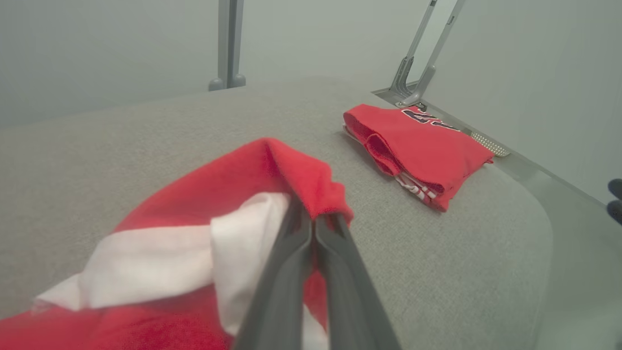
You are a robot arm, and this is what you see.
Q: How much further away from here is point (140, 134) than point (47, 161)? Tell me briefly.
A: Taking point (47, 161) as the reference, point (140, 134) is farther away by 55 millimetres.
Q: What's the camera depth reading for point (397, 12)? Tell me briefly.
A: The estimated depth of point (397, 12) from the camera is 1113 millimetres.
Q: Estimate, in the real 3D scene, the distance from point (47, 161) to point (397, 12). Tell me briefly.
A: Going straight from point (47, 161) to point (397, 12) covers 1236 millimetres.
